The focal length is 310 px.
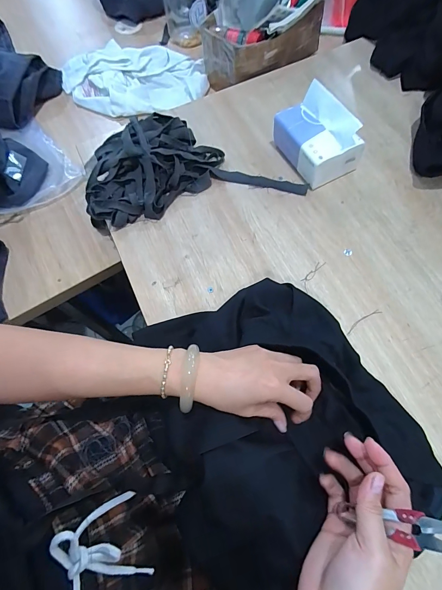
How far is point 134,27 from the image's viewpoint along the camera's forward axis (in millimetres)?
785

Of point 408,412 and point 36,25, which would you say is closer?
point 408,412

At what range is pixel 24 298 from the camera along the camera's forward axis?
0.508 metres

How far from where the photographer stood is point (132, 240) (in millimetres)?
484

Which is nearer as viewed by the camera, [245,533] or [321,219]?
[245,533]

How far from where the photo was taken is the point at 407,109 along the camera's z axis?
0.550m

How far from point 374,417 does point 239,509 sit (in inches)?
6.88

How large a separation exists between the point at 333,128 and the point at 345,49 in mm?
328

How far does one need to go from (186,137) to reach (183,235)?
0.169m

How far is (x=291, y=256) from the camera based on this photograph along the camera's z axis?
451 mm

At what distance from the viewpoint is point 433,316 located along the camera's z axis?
396 mm

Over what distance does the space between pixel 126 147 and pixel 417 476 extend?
0.563 metres

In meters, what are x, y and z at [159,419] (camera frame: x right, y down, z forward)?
(-0.074, 0.151, 0.371)

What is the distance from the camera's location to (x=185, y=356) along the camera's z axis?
0.316m

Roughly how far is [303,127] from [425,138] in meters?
0.188

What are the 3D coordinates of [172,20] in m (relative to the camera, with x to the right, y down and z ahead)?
(-0.111, -0.643, 0.770)

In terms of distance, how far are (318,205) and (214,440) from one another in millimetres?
368

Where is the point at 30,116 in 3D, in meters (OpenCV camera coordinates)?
(-0.397, -0.371, 0.689)

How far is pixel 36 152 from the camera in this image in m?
0.616

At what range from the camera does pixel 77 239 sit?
548 millimetres

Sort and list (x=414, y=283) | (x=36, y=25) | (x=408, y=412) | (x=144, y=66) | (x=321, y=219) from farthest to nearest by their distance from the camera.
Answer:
1. (x=36, y=25)
2. (x=144, y=66)
3. (x=321, y=219)
4. (x=414, y=283)
5. (x=408, y=412)

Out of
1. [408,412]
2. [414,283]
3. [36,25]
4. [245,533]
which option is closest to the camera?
[245,533]

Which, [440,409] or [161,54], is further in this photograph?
[161,54]
